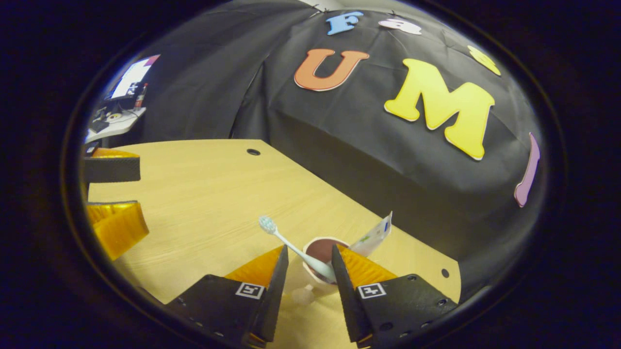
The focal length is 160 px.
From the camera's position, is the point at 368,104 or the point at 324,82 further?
the point at 324,82

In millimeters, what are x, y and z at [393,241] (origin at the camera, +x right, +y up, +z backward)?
(233, -204, -370)

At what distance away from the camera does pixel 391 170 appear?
0.437 metres

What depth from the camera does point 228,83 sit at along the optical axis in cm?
56.9

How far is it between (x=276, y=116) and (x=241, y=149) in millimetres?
242

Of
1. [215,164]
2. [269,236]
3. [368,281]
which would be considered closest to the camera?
[368,281]

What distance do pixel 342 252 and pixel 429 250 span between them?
48.9cm

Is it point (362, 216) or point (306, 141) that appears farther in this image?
point (306, 141)

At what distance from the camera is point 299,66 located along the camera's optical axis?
58.1cm

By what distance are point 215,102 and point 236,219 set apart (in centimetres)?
68.3

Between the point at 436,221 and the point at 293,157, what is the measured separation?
2.050ft

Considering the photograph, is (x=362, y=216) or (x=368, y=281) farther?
(x=362, y=216)

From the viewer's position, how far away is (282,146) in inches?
26.75

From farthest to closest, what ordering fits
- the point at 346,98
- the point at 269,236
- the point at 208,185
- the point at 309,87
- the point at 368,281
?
the point at 309,87 > the point at 346,98 > the point at 208,185 > the point at 269,236 > the point at 368,281

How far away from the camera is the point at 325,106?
20.81 inches

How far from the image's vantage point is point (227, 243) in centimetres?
20.5

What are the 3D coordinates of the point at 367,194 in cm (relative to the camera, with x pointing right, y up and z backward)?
(18.8, -5.8, -50.4)

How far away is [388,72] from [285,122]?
1.623 feet

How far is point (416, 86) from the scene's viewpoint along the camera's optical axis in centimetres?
33.6

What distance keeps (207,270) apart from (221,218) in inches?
4.90

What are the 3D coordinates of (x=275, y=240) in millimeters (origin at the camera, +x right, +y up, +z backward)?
(-68, -127, -257)

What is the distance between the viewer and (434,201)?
0.366 metres

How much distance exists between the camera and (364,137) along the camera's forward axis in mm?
472
